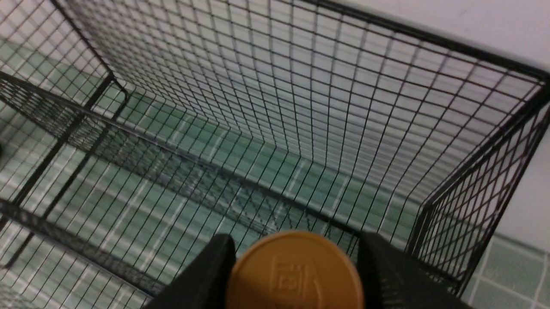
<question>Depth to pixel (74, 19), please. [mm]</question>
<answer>402</answer>
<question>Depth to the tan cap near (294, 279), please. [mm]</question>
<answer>88</answer>
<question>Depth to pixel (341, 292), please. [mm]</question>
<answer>86</answer>
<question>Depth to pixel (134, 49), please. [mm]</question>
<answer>387</answer>
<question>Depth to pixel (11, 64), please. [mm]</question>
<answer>531</answer>
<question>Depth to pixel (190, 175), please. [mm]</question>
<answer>432</answer>
